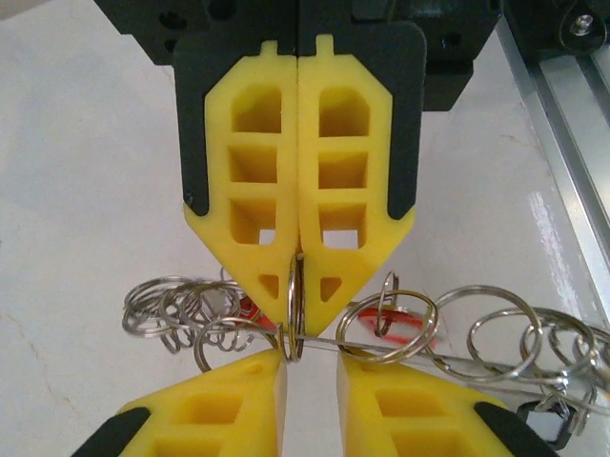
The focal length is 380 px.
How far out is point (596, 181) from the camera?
21.7 centimetres

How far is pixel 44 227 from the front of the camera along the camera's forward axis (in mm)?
356

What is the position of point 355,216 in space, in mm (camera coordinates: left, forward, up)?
(-12, 88, 3)

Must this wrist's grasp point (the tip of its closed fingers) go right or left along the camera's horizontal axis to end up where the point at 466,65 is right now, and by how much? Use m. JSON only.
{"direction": "right", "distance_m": 0.047}

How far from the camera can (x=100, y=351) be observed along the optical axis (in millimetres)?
280

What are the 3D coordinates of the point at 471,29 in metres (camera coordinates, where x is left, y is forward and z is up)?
(-0.045, 0.100, 0.054)

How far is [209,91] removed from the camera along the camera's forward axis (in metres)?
0.080

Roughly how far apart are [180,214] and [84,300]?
105mm

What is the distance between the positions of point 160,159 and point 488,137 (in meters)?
0.271

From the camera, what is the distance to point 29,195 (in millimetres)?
383

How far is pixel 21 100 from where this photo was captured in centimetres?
46.6

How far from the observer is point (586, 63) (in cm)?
24.9

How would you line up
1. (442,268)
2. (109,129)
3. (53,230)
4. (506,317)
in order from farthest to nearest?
1. (109,129)
2. (53,230)
3. (442,268)
4. (506,317)

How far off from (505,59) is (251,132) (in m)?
0.267

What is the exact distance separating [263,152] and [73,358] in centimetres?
28.9

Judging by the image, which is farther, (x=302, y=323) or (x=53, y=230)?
(x=53, y=230)

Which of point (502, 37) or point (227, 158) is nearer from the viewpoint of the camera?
point (227, 158)

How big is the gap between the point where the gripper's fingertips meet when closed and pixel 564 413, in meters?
0.146

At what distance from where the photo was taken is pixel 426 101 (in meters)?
0.126

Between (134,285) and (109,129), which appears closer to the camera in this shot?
(134,285)

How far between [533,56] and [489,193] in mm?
111

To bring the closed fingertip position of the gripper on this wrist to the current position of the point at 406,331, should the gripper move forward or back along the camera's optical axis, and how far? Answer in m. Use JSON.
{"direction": "forward", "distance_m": 0.122}

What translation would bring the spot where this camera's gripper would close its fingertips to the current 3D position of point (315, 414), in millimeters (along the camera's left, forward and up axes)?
(-4, 122, -73)

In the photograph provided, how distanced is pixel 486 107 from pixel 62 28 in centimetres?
55.6

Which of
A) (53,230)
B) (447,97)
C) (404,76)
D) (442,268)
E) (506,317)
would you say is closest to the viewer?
(404,76)

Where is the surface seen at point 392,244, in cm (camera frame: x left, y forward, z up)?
(-1.9, 8.2, -0.4)

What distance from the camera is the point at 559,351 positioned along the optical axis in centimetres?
18.7
